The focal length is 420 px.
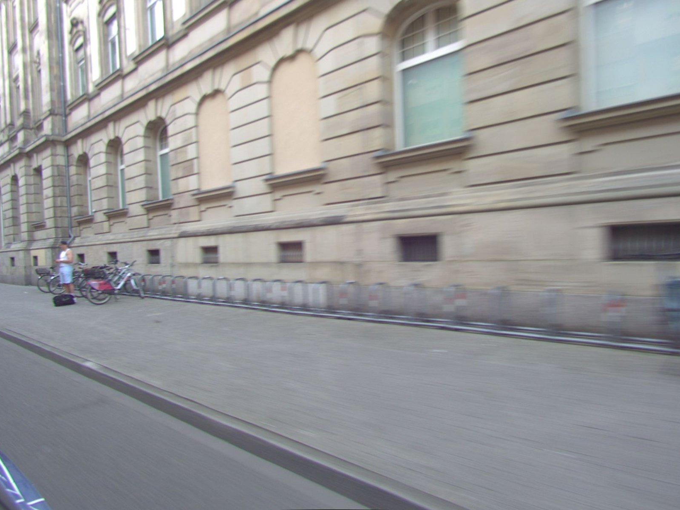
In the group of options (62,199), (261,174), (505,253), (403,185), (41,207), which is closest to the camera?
(505,253)

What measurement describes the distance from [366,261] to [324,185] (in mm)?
2127

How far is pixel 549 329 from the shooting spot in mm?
6035

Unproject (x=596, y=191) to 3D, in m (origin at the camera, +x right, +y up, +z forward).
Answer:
(3.55, 0.85, 5.89)

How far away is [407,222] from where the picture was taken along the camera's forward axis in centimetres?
772

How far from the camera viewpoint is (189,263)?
12648 millimetres

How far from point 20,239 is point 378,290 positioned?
2404cm

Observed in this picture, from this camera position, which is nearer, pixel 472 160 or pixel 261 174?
pixel 472 160

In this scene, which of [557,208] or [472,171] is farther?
[472,171]

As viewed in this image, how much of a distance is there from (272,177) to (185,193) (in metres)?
4.04

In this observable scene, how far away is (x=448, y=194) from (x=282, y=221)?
4.23 m

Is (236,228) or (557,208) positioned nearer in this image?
(557,208)

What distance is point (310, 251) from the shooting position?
9351mm

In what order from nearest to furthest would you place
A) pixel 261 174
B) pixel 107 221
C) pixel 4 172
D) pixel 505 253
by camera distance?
pixel 505 253 < pixel 261 174 < pixel 107 221 < pixel 4 172

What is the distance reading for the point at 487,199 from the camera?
6874 millimetres

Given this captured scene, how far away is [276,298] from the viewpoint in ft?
32.4

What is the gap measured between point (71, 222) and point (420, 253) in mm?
18501

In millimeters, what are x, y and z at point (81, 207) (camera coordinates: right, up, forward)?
(-11811, 2124, 19350)

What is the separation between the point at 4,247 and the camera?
80.0 feet

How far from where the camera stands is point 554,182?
20.8 ft

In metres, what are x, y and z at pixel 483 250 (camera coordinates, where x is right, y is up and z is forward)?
(2.31, 0.07, 6.84)

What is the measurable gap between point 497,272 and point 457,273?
26.1 inches

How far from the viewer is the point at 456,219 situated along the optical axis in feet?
23.3
